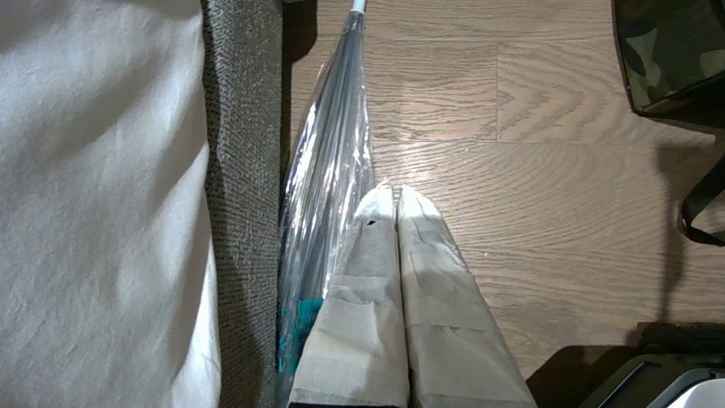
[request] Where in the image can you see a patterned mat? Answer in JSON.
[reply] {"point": null}
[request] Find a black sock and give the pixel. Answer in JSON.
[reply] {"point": null}
[request] Please tell me the depth of the point at column 494, row 255 as seen from the camera. Give it in meters. Answer in JSON.
[reply] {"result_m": 0.593}
[request] Let me check the distance from the point at column 233, row 364 to the point at column 193, row 120. Give it in meters. Answer in JSON.
[reply] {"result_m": 0.170}
